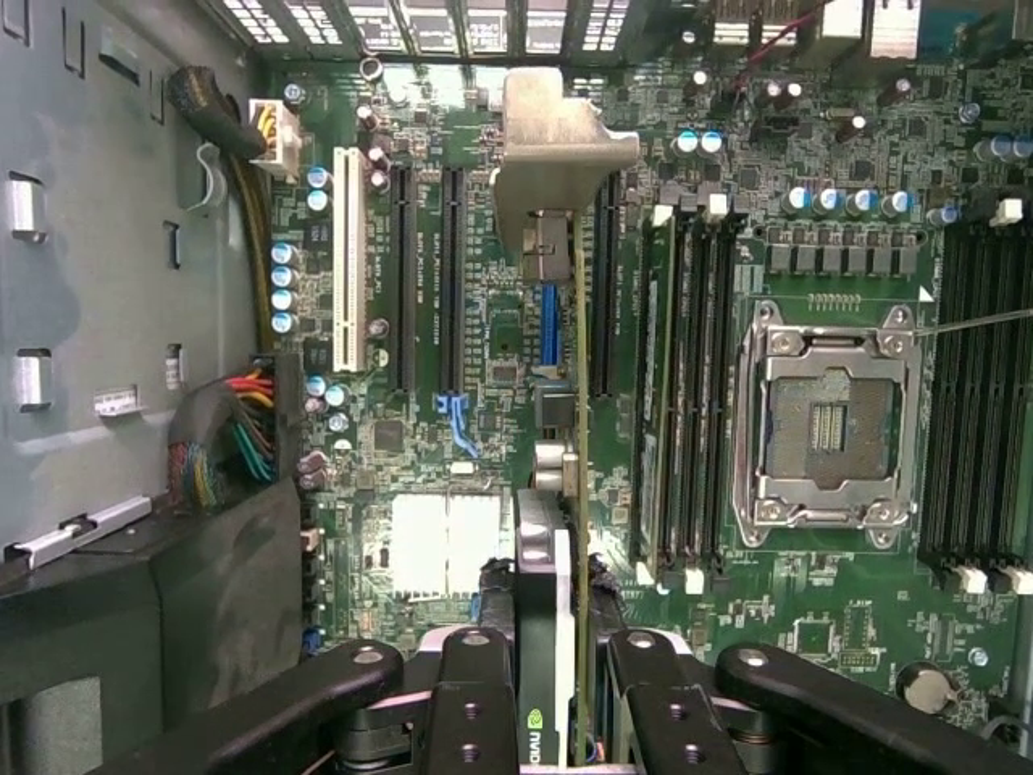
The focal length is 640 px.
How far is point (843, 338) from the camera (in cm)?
25.8
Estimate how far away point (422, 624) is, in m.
0.271
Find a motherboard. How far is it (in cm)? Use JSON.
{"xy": [809, 452], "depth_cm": 26.3}
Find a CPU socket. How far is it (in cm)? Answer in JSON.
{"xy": [827, 396], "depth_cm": 26.1}
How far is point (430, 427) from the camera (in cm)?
26.3
